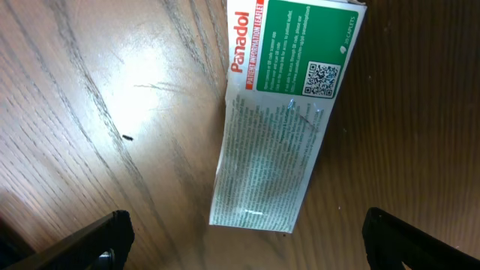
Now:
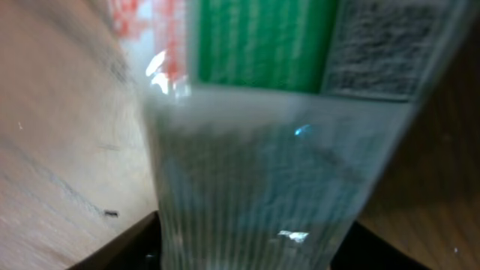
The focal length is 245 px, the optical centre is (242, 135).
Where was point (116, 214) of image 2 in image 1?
[131, 139]
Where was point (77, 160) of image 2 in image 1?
[125, 90]
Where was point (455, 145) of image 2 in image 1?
[346, 135]
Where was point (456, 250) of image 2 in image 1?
[338, 207]
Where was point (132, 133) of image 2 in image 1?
[175, 82]
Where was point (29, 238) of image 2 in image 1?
[39, 146]
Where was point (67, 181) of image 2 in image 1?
[108, 104]
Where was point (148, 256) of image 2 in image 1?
on the gripper
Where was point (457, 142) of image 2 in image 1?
[347, 134]
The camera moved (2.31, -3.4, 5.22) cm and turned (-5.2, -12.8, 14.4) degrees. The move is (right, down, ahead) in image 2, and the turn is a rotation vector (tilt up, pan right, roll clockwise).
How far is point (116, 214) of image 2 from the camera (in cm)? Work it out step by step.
Same point in image 1: (131, 139)
Lens distortion: small
With the camera's turn undone = (131, 139) rotated by (5.2, 12.8, -14.4) degrees = (193, 136)
Shift in y = 136 − 214 = -78 px
Pixels from centre = 136 − 135 = 1 px
Depth = (focal length × move down − pixels from centre × move ahead) / shift = (245 × (-3.4) − 1 × 5.22) / (-78) = (-833 − 5.22) / (-78) = -838.22 / (-78) = 10.7 cm
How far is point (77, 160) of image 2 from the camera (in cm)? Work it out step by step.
Same point in image 1: (125, 90)
Lens distortion: small
With the camera's turn undone = (125, 90) rotated by (5.2, 12.8, -14.4) degrees = (176, 94)
Shift in x = 176 − 77 = 99 px
Pixels from centre = 176 − 242 = -66 px
Depth = (focal length × move right − pixels from centre × move ahead) / shift = (245 × 2.31 − (-66) × 5.22) / 99 = (565.95 − (-344.52)) / 99 = 910.47 / 99 = 9.2 cm
